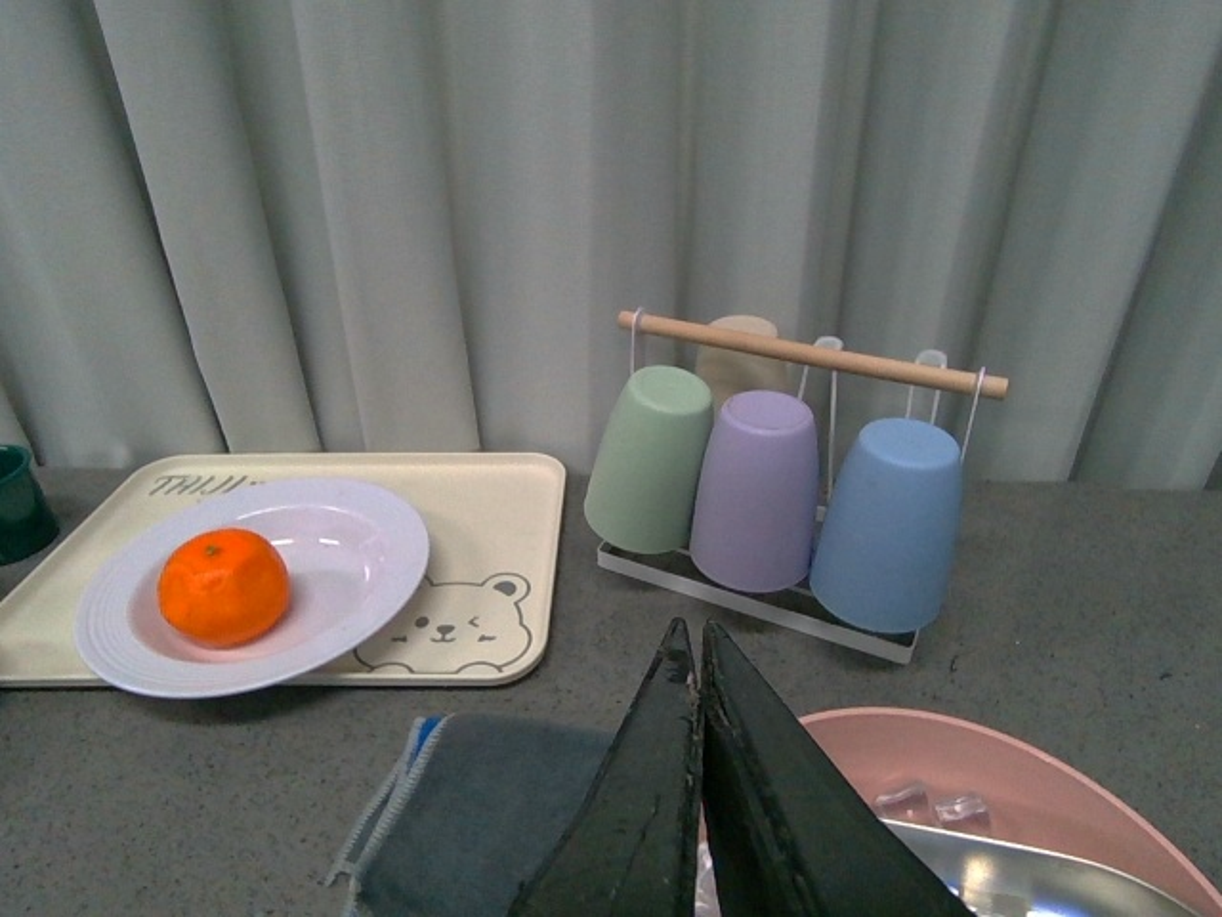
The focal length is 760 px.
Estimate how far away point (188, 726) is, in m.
0.445
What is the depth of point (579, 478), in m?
0.684
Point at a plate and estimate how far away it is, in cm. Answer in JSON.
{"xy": [352, 556], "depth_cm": 57.5}
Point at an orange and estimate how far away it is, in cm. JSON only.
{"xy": [226, 583], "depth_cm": 46.6}
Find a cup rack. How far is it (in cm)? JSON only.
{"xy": [869, 363], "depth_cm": 46.5}
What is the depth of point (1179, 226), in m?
0.579
